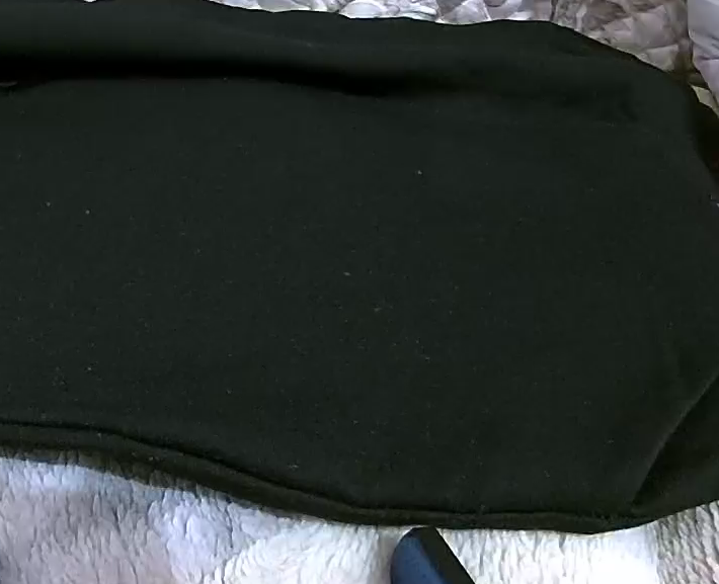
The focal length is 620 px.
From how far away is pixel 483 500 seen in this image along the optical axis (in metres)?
0.115

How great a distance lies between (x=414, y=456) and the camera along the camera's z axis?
120 mm

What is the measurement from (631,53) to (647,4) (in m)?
0.044

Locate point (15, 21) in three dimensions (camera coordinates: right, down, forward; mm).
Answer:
(-151, -135, 241)

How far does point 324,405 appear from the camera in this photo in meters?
0.126

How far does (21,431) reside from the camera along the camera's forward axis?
0.356 feet

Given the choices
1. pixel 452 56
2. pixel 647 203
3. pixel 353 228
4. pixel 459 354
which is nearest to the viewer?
pixel 459 354

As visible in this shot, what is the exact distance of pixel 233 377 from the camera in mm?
127

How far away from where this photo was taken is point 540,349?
0.144 m

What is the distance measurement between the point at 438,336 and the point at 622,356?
0.154ft

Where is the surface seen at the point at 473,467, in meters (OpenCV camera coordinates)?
(0.024, 0.034, 0.120)

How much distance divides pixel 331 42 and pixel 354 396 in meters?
0.186

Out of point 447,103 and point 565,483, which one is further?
point 447,103

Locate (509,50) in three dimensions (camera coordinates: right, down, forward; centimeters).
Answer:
(7.6, -11.3, 27.3)

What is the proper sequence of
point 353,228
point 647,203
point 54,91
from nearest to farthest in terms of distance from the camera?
point 353,228 < point 647,203 < point 54,91

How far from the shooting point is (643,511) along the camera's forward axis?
0.372 ft

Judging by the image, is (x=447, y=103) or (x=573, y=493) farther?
(x=447, y=103)

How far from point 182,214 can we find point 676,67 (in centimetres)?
44.9

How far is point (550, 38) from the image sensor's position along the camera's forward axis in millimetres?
337

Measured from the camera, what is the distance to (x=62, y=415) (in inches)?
4.40

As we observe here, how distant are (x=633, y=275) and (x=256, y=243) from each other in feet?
0.354

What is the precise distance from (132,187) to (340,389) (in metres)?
0.092

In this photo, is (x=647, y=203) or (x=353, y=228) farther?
(x=647, y=203)
